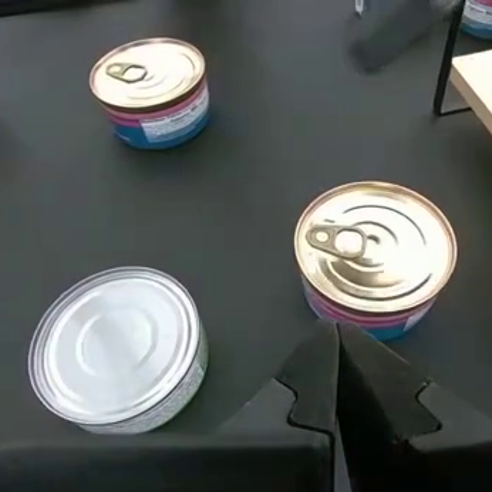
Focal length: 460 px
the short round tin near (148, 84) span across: 77 mm
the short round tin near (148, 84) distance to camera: 336 mm
